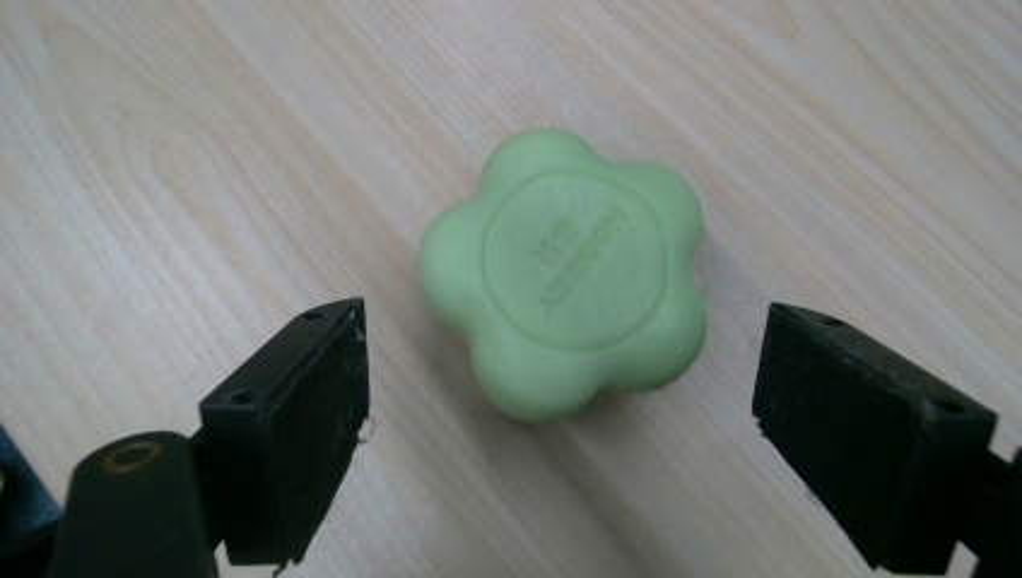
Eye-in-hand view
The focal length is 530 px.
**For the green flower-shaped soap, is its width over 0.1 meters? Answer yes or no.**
no

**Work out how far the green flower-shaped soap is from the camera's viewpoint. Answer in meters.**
0.108 meters or so.

